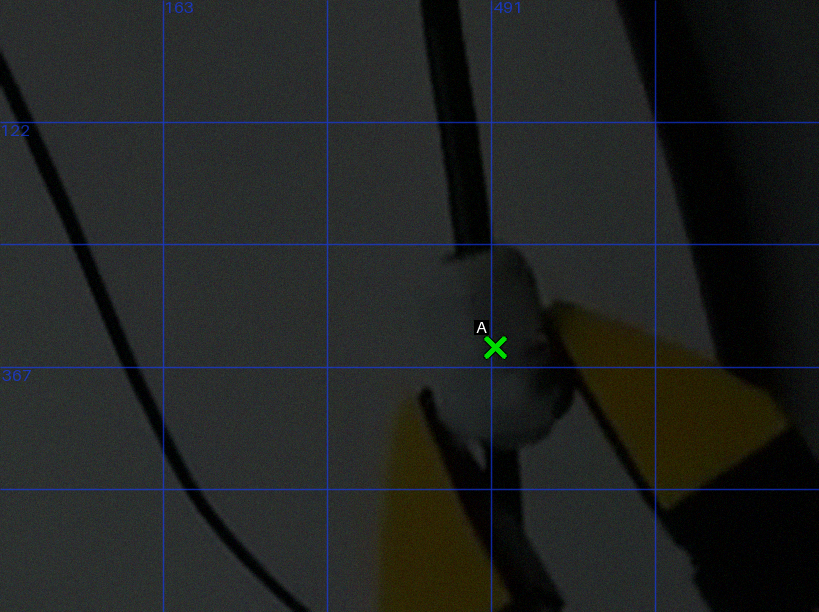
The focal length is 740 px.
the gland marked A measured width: 1.9 centimetres
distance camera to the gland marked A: 10.9 centimetres
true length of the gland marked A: 3.2 centimetres
